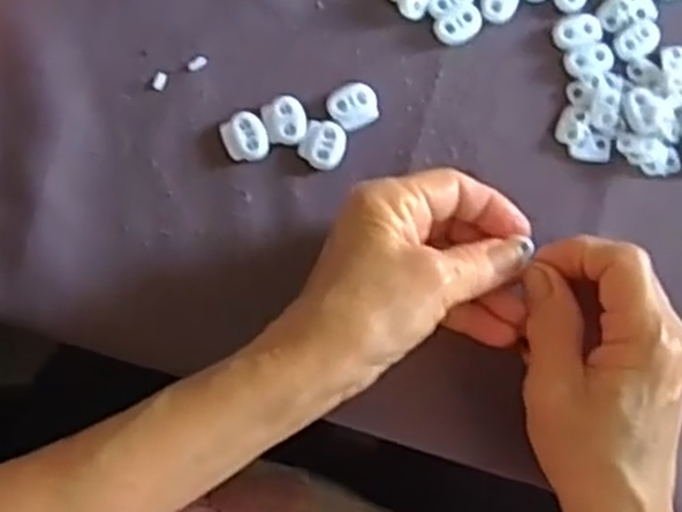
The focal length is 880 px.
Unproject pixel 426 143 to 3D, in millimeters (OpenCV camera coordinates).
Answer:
(41, -53, 417)

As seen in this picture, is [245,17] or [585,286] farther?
[245,17]

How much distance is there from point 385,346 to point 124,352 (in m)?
0.131

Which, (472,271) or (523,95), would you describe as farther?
(523,95)

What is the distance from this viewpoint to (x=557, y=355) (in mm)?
357

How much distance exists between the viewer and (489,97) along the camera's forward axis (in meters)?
0.423

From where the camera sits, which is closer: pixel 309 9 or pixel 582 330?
pixel 582 330

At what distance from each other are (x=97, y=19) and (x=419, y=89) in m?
0.158

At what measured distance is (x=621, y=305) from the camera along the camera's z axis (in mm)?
349

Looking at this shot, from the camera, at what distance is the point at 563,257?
369 mm

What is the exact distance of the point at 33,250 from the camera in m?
0.394

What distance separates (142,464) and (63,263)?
0.116 m

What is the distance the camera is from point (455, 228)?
39.1 cm

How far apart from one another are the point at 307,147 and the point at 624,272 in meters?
0.151

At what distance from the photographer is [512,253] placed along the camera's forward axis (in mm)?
375

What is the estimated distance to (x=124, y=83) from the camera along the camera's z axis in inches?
16.21

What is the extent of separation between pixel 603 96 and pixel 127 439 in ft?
0.877

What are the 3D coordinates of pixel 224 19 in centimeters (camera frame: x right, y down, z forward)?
(-5.6, -11.4, 42.0)

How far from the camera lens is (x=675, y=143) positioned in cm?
41.7

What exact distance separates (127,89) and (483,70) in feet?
0.557

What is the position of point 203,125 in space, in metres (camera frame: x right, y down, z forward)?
(-0.064, -0.061, 0.409)
